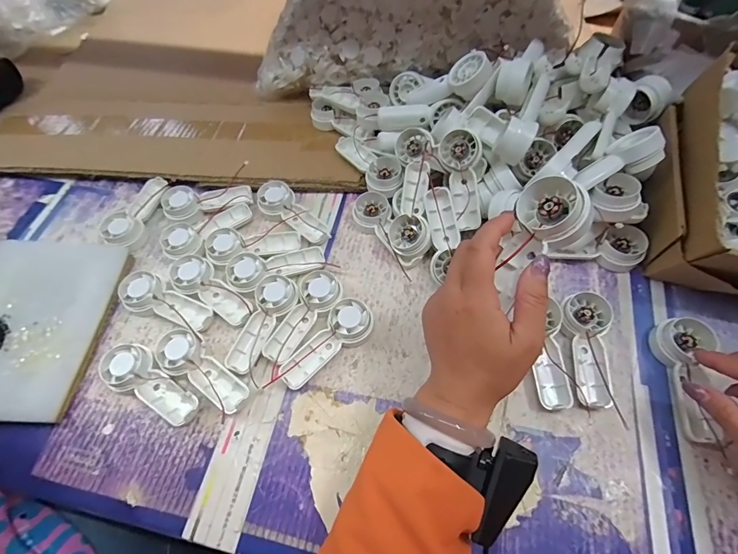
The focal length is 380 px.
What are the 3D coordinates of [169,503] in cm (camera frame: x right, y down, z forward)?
(-17.6, 20.0, 33.8)

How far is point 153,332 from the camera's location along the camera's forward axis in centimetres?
42.1

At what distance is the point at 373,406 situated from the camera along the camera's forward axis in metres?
0.37

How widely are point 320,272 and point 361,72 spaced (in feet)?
1.05

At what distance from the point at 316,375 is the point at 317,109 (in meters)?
0.38

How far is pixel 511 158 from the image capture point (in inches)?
15.90

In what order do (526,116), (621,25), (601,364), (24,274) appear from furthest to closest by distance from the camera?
(621,25), (24,274), (526,116), (601,364)

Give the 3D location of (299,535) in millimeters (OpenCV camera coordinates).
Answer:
(-58, 217, 320)

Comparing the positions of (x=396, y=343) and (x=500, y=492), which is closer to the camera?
(x=500, y=492)

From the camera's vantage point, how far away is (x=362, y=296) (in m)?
0.43

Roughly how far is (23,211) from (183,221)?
23.5cm

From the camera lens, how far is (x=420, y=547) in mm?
241

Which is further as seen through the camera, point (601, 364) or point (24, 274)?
point (24, 274)

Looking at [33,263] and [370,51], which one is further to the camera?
[370,51]

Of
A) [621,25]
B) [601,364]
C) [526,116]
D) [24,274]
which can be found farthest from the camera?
[621,25]

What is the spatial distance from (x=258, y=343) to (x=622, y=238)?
16.00 inches

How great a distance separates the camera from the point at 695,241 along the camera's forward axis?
34.0 cm

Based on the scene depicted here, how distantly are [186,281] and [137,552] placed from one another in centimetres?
31.0

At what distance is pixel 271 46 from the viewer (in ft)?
1.86

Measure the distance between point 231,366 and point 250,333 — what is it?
0.04 metres

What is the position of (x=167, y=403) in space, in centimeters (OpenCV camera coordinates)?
(-19.9, 12.5, 37.6)

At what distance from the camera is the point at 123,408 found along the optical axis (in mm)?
381

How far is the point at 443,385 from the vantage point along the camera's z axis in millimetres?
273
